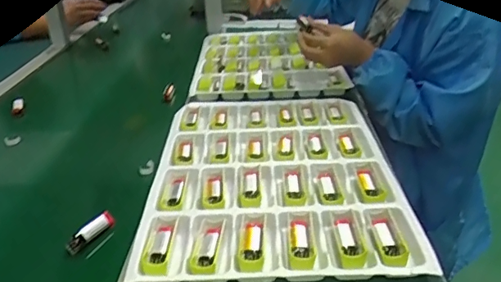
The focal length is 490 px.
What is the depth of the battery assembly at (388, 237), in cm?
53.2
